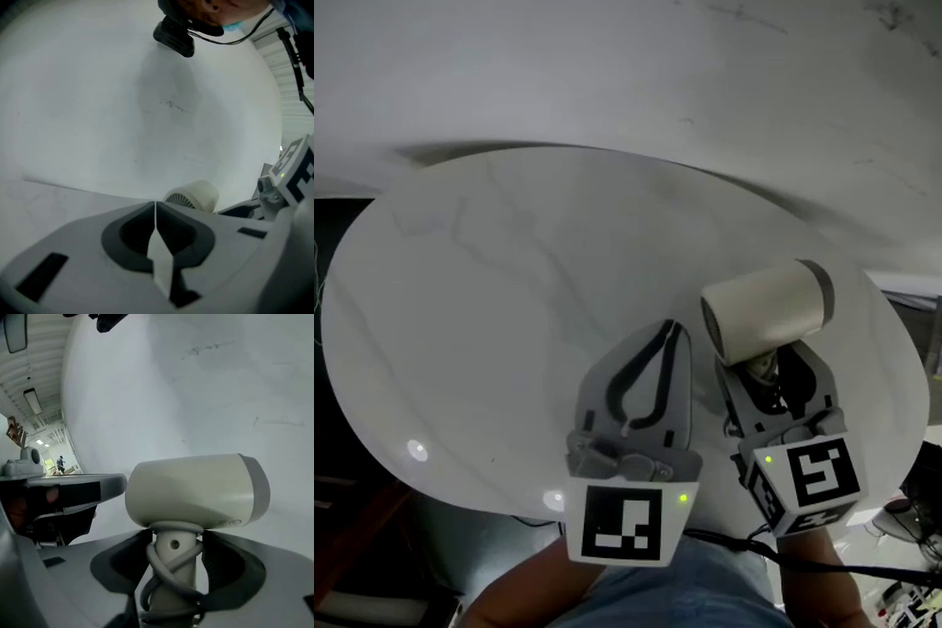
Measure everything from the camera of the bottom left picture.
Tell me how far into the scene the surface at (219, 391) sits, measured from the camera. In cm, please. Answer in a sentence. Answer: The camera is 14.1 centimeters from the surface at (219, 391).
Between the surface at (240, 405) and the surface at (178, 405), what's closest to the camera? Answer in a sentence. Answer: The surface at (240, 405) is closer.
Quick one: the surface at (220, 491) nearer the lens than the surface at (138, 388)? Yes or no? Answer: Yes.
